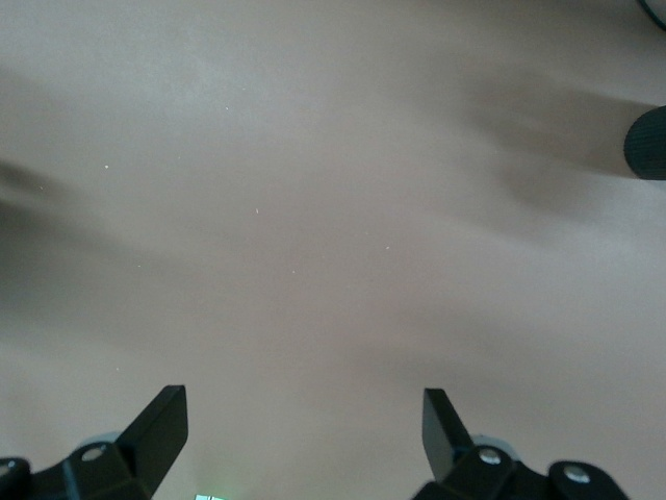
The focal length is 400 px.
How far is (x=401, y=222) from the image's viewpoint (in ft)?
1.858

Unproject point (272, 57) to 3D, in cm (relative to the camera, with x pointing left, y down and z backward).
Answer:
(8.4, -25.7, -53.2)

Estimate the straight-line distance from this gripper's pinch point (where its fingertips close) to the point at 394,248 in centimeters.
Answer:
42.5

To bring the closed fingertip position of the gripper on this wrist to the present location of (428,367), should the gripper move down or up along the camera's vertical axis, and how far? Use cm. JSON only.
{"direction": "down", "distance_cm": 11.4}

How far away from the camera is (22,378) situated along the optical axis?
62.7 centimetres

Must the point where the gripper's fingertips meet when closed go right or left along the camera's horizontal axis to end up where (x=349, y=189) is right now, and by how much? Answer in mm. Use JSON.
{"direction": "right", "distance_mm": 30}

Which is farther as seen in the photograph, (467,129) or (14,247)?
(14,247)

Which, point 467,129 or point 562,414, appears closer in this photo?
point 467,129

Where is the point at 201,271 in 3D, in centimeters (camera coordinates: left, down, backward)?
(19.6, 2.9, -58.8)

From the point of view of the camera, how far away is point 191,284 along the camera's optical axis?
0.592 meters

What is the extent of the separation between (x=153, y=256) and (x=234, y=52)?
307 mm

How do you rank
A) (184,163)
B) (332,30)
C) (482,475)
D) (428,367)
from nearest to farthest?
(482,475)
(332,30)
(184,163)
(428,367)

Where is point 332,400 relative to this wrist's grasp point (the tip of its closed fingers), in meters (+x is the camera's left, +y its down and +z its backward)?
(-0.006, 0.169, -0.455)

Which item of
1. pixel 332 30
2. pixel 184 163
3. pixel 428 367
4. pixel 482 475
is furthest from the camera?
pixel 428 367

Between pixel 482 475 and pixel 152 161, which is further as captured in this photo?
pixel 152 161

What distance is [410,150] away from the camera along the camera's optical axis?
54.9 centimetres

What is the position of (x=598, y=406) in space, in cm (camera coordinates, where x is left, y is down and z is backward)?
(-40.1, 23.6, -60.7)

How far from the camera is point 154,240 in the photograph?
0.581 m

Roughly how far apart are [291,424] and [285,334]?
0.149 metres

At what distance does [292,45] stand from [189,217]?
0.273m

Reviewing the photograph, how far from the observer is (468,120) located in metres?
0.539

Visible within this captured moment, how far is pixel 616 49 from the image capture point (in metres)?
0.518

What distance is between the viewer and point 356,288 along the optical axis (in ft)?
1.920

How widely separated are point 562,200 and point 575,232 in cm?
5.1

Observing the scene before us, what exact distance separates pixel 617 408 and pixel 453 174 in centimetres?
44.0

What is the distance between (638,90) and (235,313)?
630 mm

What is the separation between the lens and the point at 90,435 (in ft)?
2.109
